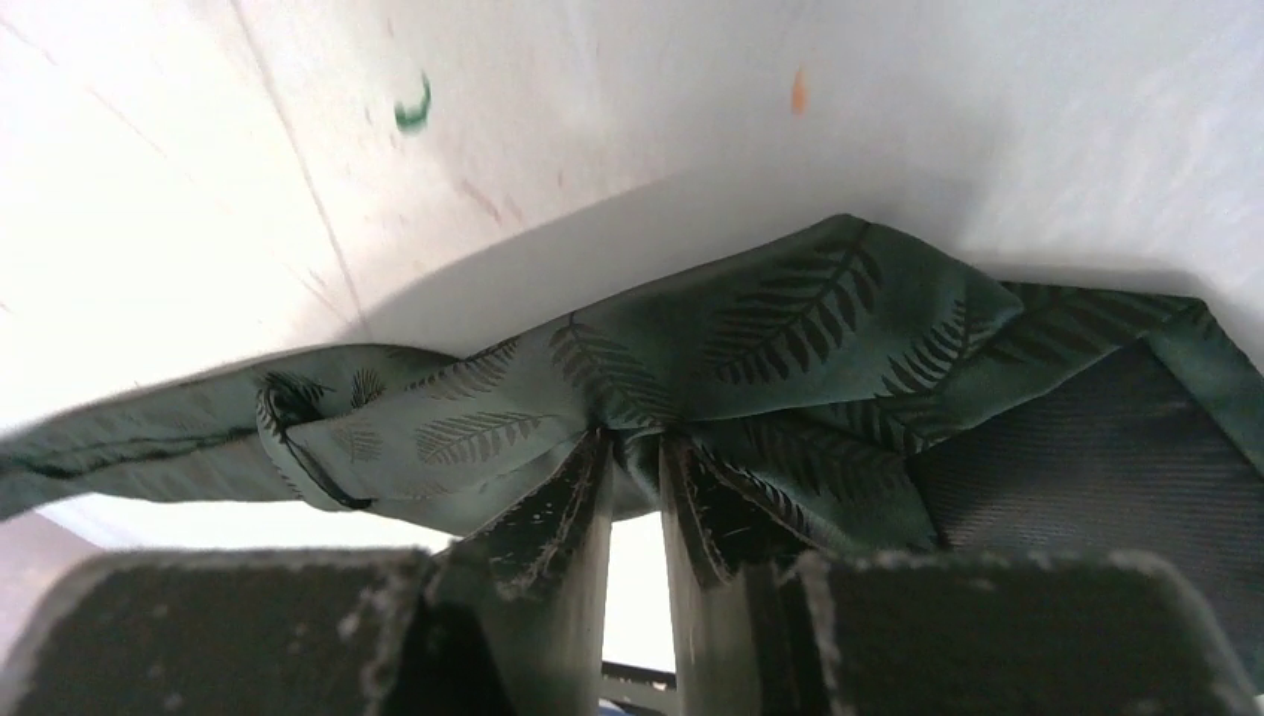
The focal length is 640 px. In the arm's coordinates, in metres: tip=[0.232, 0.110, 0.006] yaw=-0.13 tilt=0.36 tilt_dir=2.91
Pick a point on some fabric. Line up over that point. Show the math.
Fabric: pixel (828, 351)
Going straight down, the gripper lands at: (634, 436)
Error right in the picture ≈ 0.036 m
Error up in the picture ≈ 0.042 m
Picture right, in the arm's axes = (cos(yaw), sin(yaw)) = (cos(-0.13), sin(-0.13)) = (0.992, -0.130)
Picture up, in the arm's axes = (-sin(yaw), cos(yaw)) = (0.130, 0.992)
Move = error right × picture right + error up × picture up = 0.036 × (0.992, -0.130) + 0.042 × (0.130, 0.992) = (0.041, 0.037) m
Target = tip + move = (0.232, 0.110) + (0.041, 0.037) = (0.273, 0.147) m
Length of the move = √(0.041² + 0.037²) = 0.055 m
Lined up before the move (within 0.02 m)? 0.055 ≥ 0.02, so no
